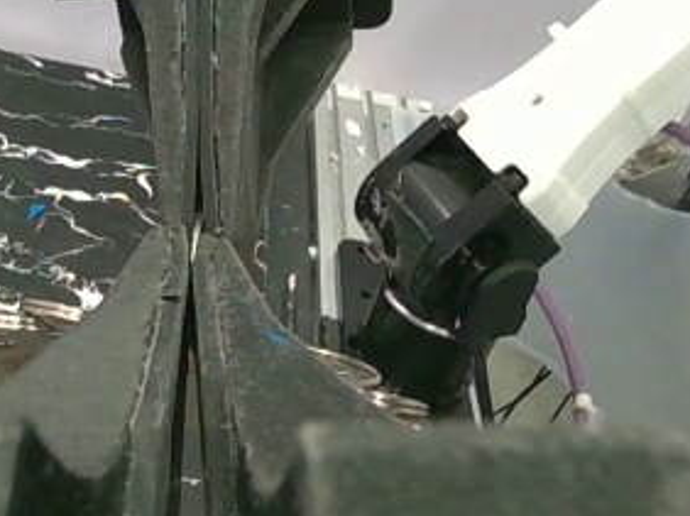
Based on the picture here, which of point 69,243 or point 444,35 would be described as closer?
point 69,243

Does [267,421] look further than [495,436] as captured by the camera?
Yes

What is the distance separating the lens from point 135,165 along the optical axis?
2.051 feet

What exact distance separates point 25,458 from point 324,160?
666 millimetres

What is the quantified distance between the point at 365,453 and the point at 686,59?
0.435 metres

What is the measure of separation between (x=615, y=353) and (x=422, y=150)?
0.763ft

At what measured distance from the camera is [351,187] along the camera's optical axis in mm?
680

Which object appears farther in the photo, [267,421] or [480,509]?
[267,421]

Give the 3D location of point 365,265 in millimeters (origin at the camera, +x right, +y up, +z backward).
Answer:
(11, -3, -602)

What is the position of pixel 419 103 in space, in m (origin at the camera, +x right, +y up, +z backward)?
(0.059, 0.125, -0.785)

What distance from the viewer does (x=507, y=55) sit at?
0.754 m

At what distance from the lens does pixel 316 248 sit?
623 millimetres

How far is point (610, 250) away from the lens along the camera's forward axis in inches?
28.06

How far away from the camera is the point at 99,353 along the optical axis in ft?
0.305

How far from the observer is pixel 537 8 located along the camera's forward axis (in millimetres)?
727

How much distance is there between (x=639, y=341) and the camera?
647mm

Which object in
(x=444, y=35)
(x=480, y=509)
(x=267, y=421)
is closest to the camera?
(x=480, y=509)

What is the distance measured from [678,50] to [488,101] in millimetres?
85

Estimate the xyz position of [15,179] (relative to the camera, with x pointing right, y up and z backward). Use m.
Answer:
(-0.205, 0.048, -0.578)

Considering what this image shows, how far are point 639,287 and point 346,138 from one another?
0.226 m

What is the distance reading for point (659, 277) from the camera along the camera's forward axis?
27.80 inches

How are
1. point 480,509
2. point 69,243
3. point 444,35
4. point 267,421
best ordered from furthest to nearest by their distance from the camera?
1. point 444,35
2. point 69,243
3. point 267,421
4. point 480,509

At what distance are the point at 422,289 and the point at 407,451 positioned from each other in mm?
422
